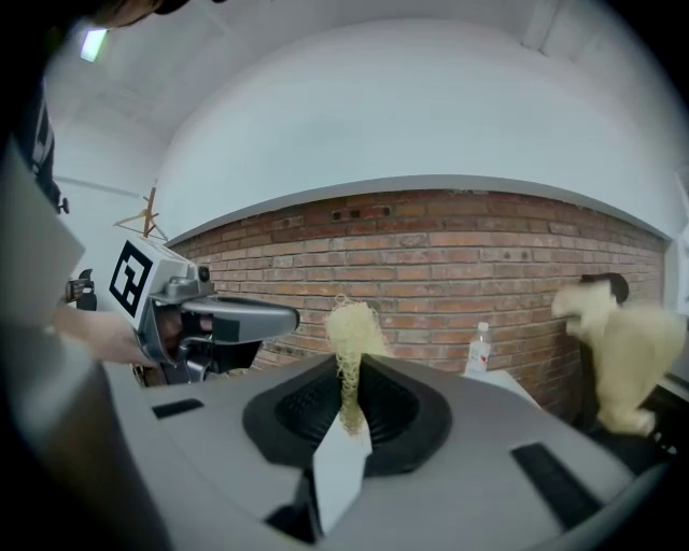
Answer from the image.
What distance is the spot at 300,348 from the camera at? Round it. 68 cm
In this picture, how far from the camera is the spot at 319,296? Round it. 65 cm
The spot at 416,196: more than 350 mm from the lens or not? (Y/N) Y
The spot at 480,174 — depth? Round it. 35 cm
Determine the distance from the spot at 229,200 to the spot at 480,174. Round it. 97 cm
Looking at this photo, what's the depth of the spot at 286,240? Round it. 69 cm
